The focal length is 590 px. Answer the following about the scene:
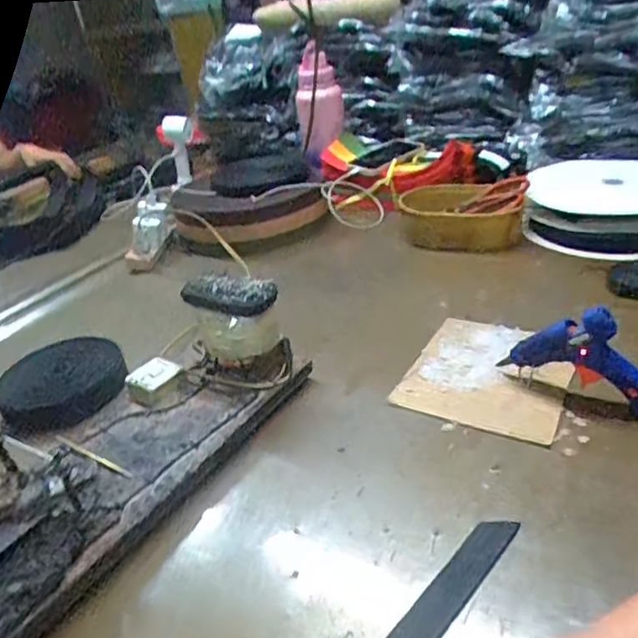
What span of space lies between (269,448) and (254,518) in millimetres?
77

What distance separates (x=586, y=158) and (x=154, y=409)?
0.86 metres

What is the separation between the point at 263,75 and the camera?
114.0 centimetres

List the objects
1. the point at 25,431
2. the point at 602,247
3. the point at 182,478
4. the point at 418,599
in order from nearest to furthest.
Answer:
the point at 418,599
the point at 182,478
the point at 25,431
the point at 602,247

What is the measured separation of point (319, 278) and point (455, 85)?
16.87 inches

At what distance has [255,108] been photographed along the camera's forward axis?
1.19 meters

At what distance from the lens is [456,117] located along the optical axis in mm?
1098

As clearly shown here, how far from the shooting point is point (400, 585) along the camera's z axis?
0.42 meters

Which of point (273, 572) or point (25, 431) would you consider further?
point (25, 431)

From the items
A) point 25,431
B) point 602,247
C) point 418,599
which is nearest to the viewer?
point 418,599

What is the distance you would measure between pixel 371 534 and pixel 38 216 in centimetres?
102.9

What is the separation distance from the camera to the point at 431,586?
1.352 ft

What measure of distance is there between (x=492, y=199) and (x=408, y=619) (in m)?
0.69

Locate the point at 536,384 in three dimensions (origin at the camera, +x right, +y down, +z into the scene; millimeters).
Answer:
(221, 67, 594)

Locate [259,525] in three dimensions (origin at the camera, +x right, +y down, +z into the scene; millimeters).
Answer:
(-48, 168, 475)

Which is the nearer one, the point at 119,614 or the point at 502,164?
the point at 119,614

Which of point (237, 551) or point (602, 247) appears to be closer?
point (237, 551)

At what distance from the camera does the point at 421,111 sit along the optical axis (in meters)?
1.09

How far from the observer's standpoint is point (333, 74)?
1.04 metres

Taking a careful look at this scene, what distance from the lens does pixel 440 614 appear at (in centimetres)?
39.6

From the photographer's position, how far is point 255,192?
93.0 centimetres

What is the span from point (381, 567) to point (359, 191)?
72.2 centimetres

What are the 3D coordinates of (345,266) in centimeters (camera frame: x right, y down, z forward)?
(4.4, -8.6, 96.4)
